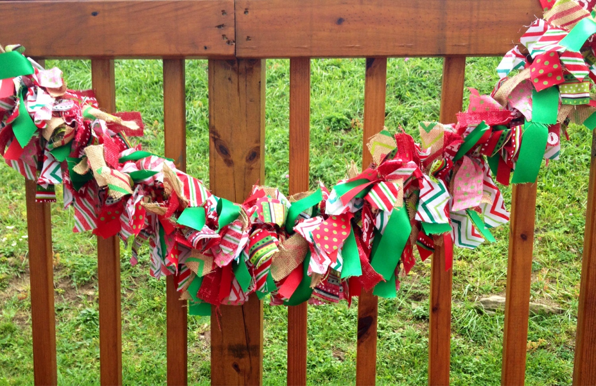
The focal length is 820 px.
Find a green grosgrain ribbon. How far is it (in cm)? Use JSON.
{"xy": [391, 243], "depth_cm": 130.9}
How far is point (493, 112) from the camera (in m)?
1.292
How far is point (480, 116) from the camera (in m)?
1.289
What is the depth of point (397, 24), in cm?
134.6
